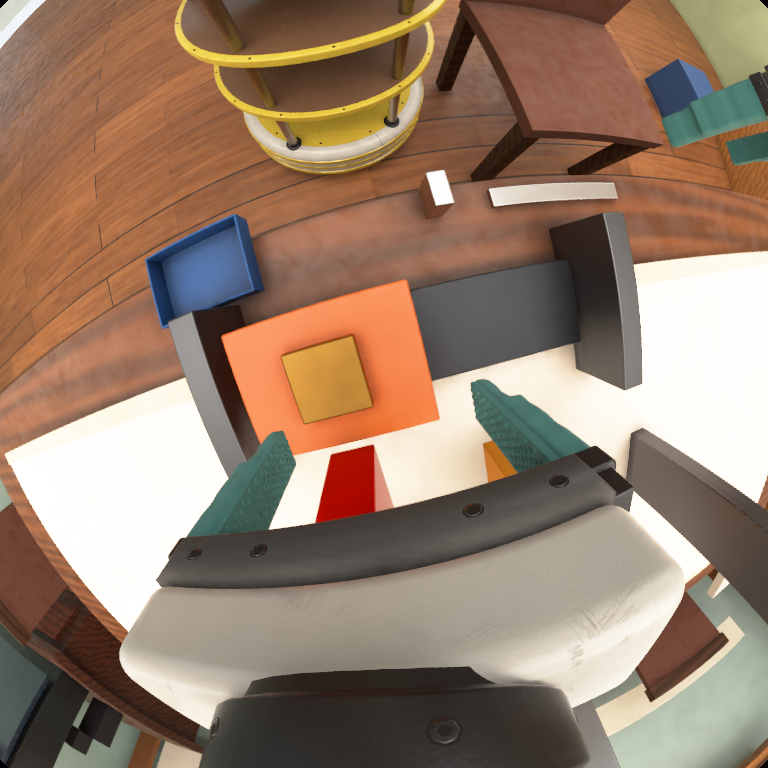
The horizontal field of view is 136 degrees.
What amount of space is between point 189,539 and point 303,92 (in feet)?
2.819

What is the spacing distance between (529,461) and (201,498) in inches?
17.91

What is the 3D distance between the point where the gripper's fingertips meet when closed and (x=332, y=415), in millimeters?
80

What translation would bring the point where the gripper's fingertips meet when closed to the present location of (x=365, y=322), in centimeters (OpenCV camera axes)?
(-1.2, -7.2, 6.3)

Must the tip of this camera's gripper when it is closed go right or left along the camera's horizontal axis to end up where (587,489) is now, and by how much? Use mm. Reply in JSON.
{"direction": "right", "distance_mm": 46}

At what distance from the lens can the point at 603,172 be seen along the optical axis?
0.952m

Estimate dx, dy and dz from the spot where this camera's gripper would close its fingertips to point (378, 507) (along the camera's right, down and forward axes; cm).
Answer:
(-0.1, 5.7, 1.8)

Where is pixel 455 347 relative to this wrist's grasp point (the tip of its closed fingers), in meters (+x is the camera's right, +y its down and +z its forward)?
(0.078, -0.063, 0.152)

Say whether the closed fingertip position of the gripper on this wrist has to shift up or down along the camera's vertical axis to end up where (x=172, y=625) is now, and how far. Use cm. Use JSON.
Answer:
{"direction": "down", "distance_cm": 2.5}

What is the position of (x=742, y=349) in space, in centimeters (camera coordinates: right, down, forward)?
(73.6, -7.1, 36.5)

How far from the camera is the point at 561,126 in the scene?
1.672 ft

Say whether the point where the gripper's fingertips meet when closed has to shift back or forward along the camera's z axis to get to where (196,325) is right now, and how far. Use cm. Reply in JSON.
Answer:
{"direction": "forward", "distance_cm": 5.9}

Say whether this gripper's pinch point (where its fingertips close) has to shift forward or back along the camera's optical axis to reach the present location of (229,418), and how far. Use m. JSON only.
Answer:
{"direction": "forward", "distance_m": 0.083}

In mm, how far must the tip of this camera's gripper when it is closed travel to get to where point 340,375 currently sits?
75

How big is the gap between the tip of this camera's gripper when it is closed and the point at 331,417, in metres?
0.081

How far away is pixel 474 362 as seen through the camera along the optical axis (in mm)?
341

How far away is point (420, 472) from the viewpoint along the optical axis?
394 millimetres

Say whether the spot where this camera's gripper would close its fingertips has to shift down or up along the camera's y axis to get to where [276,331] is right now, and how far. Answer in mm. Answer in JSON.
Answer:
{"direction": "up", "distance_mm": 66}

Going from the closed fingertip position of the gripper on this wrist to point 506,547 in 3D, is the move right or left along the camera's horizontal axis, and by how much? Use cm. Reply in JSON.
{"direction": "right", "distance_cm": 2.5}

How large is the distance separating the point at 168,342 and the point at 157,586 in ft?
1.728
